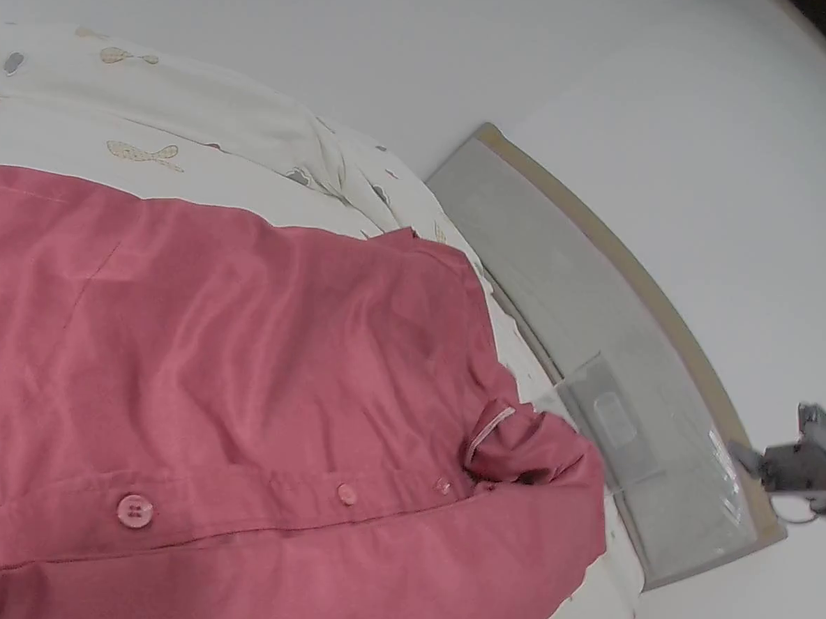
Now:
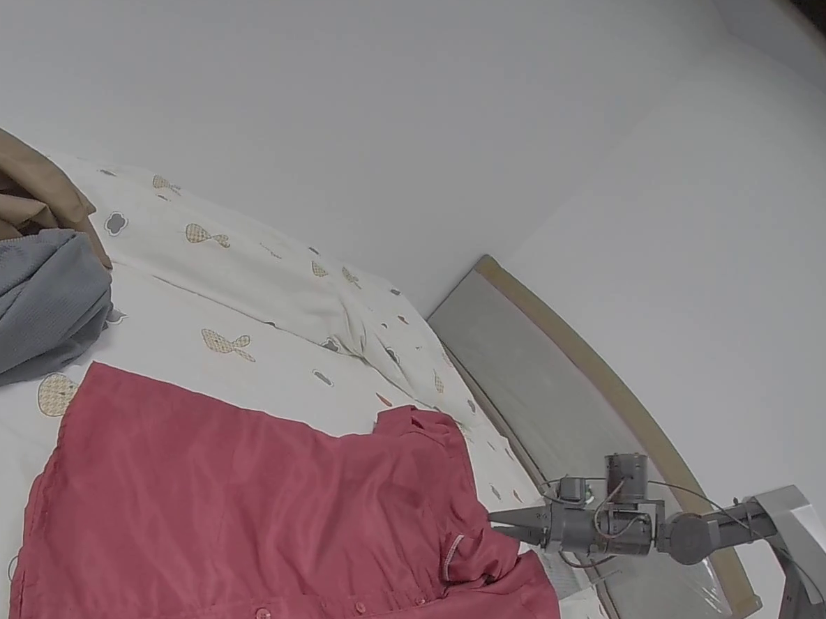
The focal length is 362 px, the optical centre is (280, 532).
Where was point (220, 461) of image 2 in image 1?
[86, 253]
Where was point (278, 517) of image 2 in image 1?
[187, 334]
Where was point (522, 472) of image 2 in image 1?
[533, 358]
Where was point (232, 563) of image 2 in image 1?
[77, 409]
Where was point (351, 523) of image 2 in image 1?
[327, 356]
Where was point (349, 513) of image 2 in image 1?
[324, 340]
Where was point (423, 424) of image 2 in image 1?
[430, 252]
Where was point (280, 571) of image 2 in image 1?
[183, 423]
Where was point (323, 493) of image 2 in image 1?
[275, 300]
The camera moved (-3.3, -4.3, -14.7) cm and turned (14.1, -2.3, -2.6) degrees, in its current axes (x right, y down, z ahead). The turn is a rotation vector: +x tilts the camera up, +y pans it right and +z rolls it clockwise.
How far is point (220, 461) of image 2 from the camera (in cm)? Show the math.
Match in image 1: (86, 253)
Lens distortion: too large to triangulate
Depth by eye ≈ 32.4 cm
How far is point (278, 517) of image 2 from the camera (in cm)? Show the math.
Match in image 1: (187, 334)
Lens distortion: too large to triangulate
Depth by eye ≈ 32.8 cm
